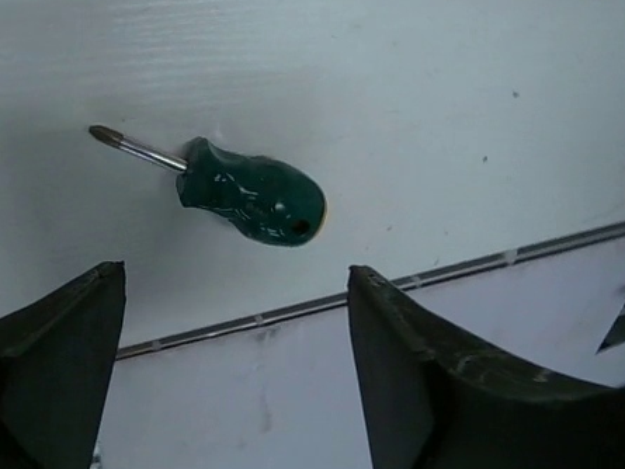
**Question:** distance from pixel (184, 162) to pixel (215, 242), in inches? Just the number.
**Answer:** 1.8

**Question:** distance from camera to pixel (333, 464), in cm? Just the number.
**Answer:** 39.7

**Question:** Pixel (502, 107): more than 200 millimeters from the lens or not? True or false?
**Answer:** True.

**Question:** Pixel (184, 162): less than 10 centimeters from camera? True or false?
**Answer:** False.

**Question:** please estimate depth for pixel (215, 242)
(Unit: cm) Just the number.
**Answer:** 24.9

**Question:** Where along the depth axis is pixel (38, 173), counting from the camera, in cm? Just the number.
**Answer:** 19.7

